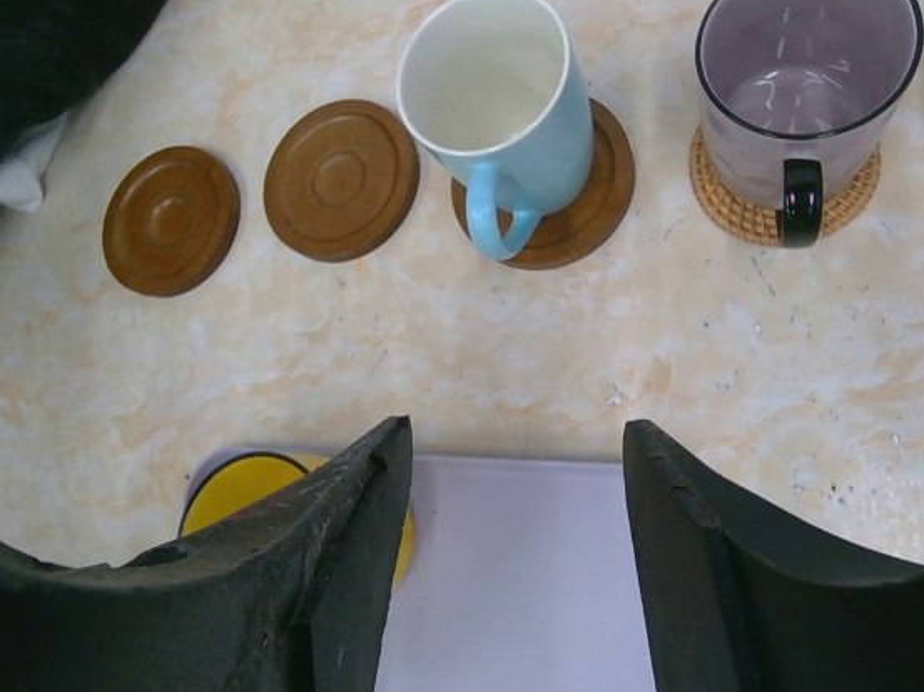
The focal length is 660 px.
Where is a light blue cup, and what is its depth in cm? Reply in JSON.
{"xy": [492, 89], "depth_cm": 34.9}
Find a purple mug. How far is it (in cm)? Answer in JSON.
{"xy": [807, 47], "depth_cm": 32.2}
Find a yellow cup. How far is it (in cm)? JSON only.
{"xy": [251, 477], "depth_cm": 30.9}
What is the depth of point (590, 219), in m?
0.366
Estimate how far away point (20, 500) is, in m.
0.452
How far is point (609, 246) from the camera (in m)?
0.372
